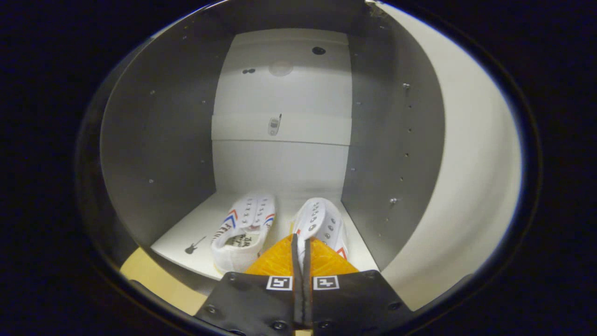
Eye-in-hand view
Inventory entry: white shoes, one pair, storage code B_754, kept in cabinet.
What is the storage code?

B_754

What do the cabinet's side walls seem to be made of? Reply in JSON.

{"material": "painted wood panel"}

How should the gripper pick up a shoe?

Grip it gently by its upper edge so the soft material isn't crushed or scuffed.

Is the point near <196, 228> nearer the camera than the spot at <226, 190>, or is it the reverse?

point near <196, 228>

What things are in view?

White shoes, a cabinet, stickers and a gripper

